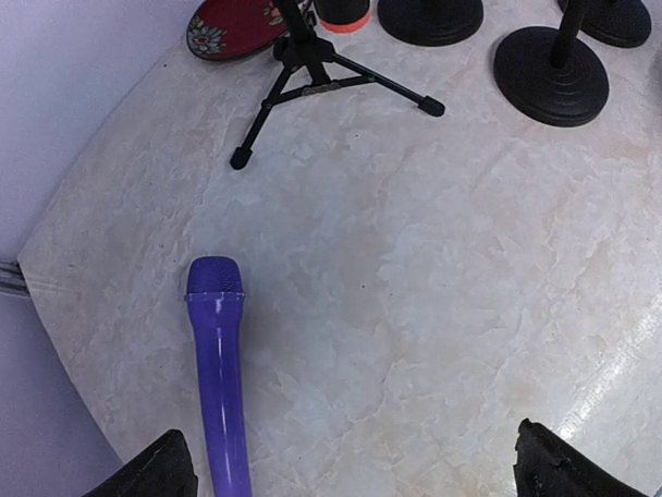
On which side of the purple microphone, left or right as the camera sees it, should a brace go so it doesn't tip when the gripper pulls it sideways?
Right
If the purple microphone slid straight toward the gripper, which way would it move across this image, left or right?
Right
